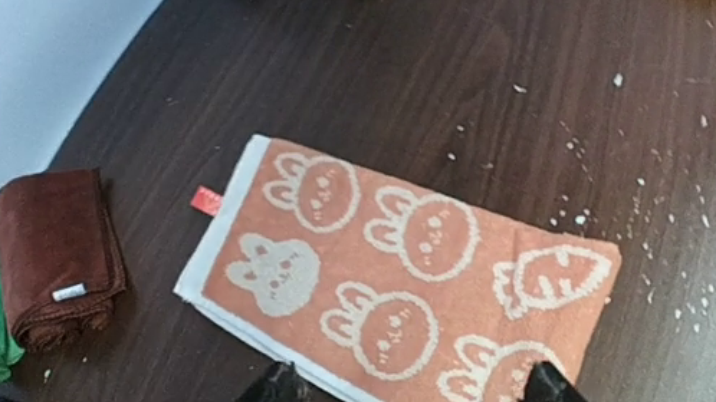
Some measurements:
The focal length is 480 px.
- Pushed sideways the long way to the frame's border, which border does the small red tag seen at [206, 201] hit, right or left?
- right
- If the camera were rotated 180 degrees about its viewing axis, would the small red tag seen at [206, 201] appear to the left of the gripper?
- no
